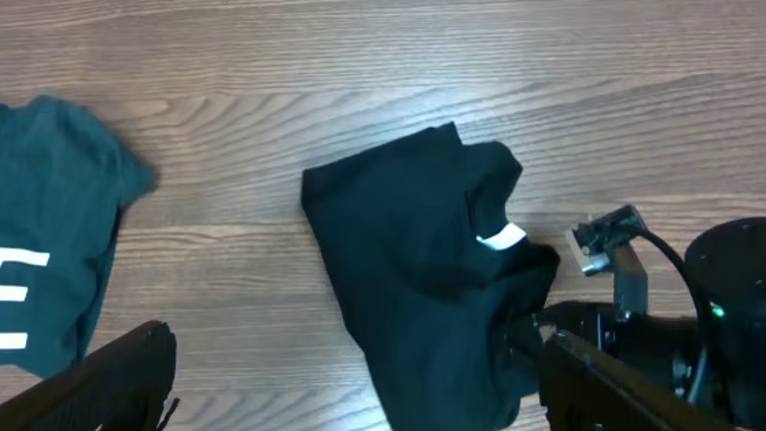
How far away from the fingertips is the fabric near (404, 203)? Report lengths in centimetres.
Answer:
32.7 cm
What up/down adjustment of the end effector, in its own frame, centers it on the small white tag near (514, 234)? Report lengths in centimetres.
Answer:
down by 14.8 cm
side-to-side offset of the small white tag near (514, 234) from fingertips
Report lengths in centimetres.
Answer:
right by 14.3 cm
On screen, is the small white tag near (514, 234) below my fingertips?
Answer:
no
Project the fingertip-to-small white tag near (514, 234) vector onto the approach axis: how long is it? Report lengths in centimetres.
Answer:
28.5 cm
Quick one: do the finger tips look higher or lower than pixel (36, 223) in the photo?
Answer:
lower
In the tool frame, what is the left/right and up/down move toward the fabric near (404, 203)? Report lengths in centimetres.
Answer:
right by 4.0 cm, down by 12.4 cm
